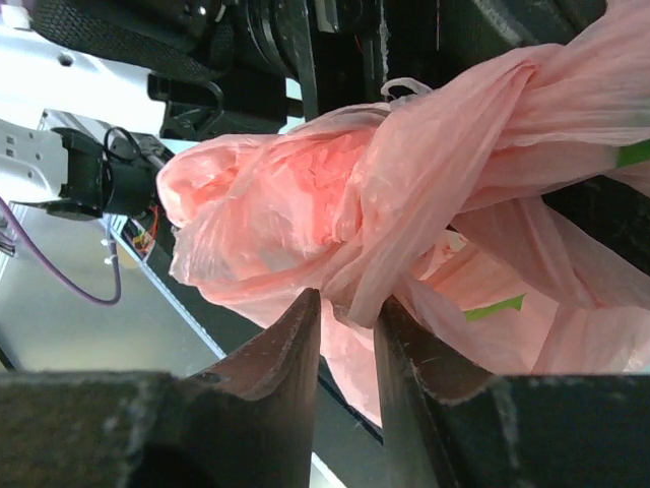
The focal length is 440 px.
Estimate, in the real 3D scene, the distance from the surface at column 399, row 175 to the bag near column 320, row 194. 27 mm
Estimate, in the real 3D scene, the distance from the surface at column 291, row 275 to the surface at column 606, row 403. 95 mm
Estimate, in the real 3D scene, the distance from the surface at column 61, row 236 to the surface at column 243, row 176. 673 mm
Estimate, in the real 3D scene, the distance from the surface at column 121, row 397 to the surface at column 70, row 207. 492 mm
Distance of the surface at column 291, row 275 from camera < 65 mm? no
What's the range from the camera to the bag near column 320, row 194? 113 mm
